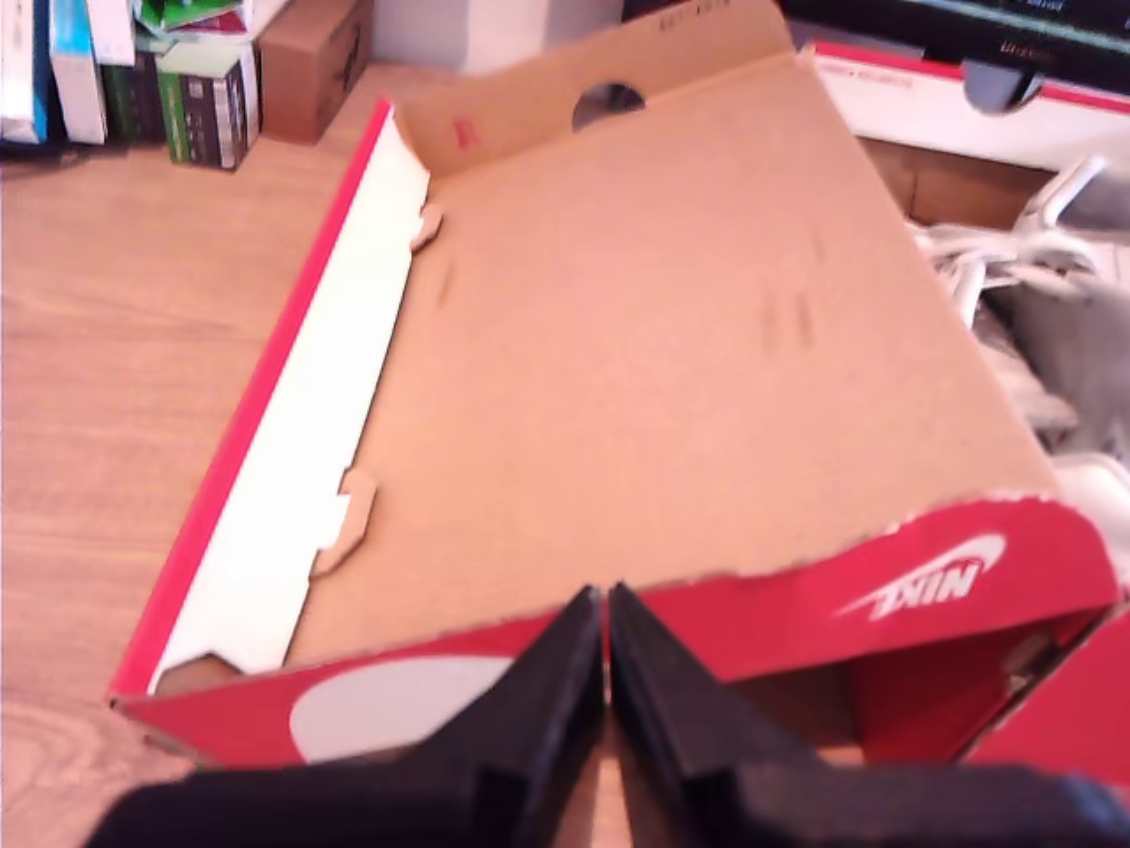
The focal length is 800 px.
**To centre the box at pixel 209,89 by extending the frame, which side should I extend, left or right?**
Left

**Is the box at pixel 209,89 farther from the right or left edge of the photo?**
Right

